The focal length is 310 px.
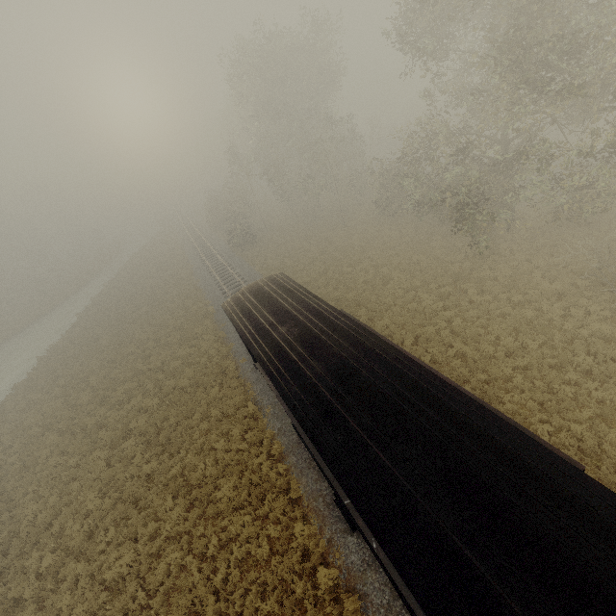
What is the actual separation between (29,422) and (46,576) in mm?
13100

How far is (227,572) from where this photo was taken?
10.6 m

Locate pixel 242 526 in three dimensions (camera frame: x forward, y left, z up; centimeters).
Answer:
(1162, 249, -823)

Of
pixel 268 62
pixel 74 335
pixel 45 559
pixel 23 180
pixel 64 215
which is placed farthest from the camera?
pixel 64 215

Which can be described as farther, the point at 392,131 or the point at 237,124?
the point at 392,131

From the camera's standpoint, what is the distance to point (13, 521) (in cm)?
1514

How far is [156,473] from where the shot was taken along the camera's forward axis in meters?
14.8

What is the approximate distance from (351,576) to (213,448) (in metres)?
8.49

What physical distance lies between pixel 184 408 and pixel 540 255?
22527 millimetres

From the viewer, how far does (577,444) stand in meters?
9.98

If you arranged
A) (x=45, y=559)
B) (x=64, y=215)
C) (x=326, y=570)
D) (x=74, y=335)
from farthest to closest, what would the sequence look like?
(x=64, y=215) → (x=74, y=335) → (x=45, y=559) → (x=326, y=570)

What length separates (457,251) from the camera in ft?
71.7

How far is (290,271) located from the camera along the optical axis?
28312 millimetres

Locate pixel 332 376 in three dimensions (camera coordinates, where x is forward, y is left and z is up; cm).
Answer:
(850, -68, -190)

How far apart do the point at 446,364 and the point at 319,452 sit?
992 centimetres

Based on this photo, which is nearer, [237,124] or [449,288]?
[449,288]

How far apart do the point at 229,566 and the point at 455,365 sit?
38.7ft

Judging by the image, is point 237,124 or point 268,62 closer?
point 268,62

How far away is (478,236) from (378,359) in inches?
700

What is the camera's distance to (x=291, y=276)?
27547 millimetres

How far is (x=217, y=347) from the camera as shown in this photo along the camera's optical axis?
2181cm
